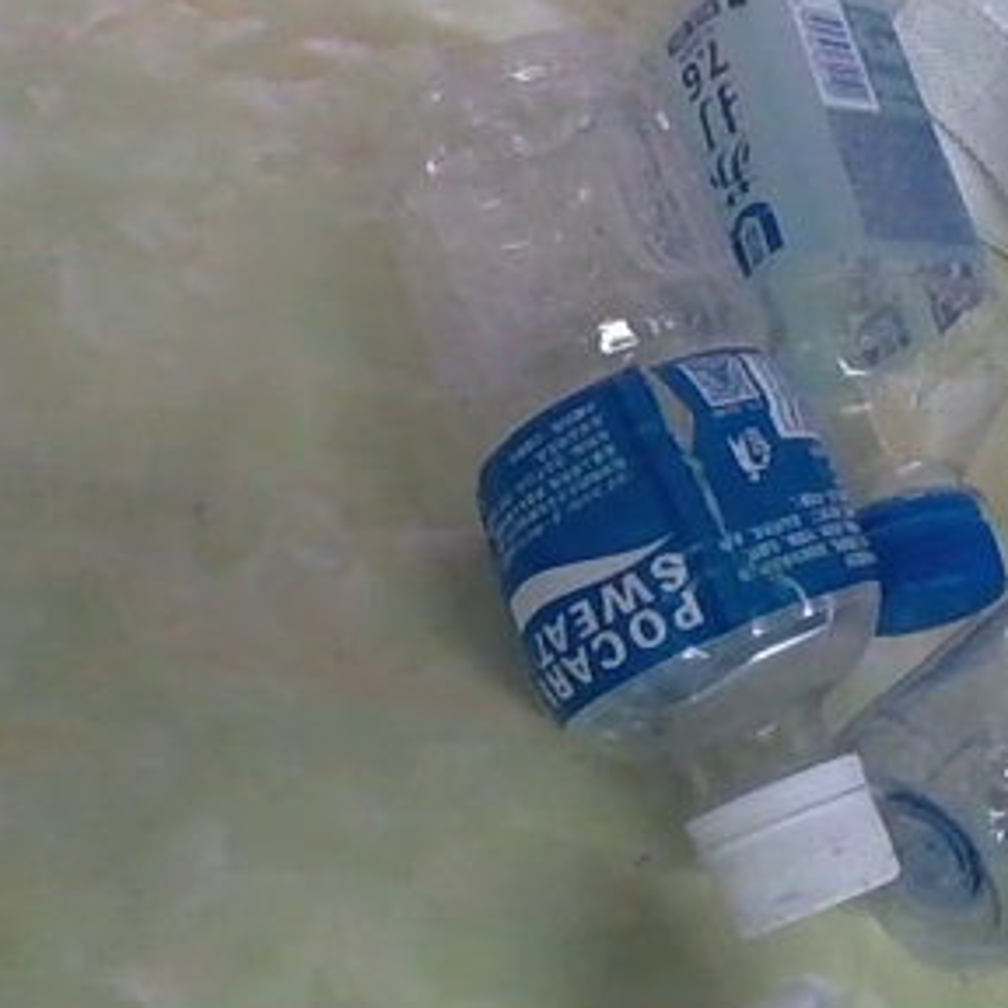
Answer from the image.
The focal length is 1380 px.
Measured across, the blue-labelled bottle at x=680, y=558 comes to 5.9 cm.
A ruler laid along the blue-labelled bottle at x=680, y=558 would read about 15.9 cm.
